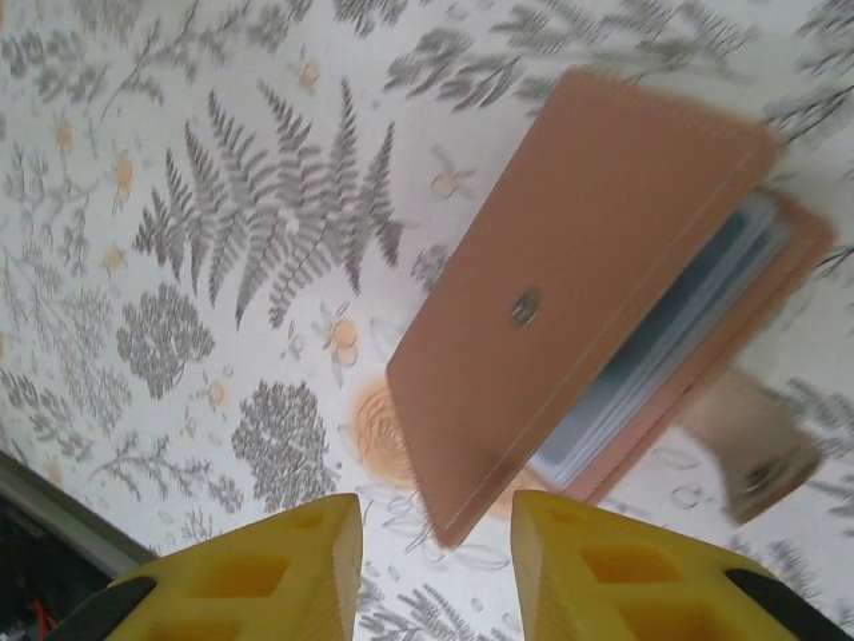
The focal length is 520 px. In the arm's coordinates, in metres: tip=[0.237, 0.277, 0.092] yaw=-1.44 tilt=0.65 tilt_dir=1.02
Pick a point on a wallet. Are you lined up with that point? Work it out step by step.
Wallet: at (627, 243)
Going straight down, the gripper lands at: (490, 478)
Error right in the picture ≈ 0.028 m
Error up in the picture ≈ 0.050 m
Picture right, in the arm's axes = (cos(yaw), sin(yaw)) = (cos(-1.44), sin(-1.44)) = (0.130, -0.991)
Picture up, in the arm's axes = (-sin(yaw), cos(yaw)) = (0.991, 0.130)
Move = error right × picture right + error up × picture up = 0.028 × (0.130, -0.991) + 0.050 × (0.991, 0.130) = (0.053, -0.021) m
New position = tip + move = (0.237, 0.277) + (0.053, -0.021) = (0.290, 0.256) m
Distance to move = √(0.053² + (-0.021)²) = 0.057 m
Lined up (within 0.02 m)? 0.057 ≥ 0.02, so no
